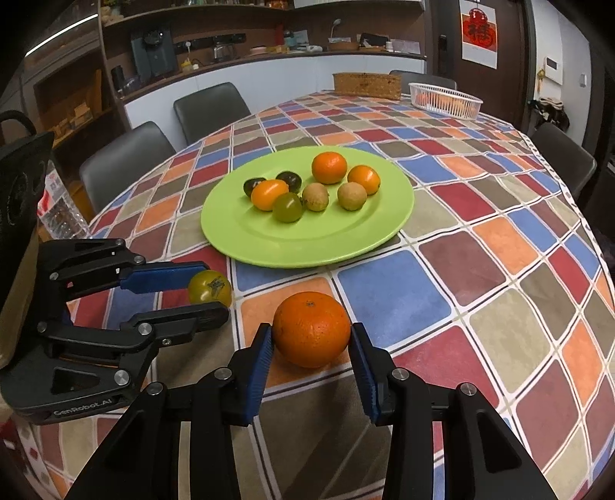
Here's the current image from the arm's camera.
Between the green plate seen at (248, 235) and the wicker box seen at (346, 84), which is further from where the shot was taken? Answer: Of the wicker box seen at (346, 84) and the green plate seen at (248, 235), the one sitting further away is the wicker box.
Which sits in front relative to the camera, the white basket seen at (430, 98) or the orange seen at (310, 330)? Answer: Comparing the white basket seen at (430, 98) and the orange seen at (310, 330), the smaller distance from the camera belongs to the orange.
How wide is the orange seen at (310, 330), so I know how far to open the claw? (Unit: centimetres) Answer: The physical width of the orange seen at (310, 330) comes out to 3.7 centimetres.
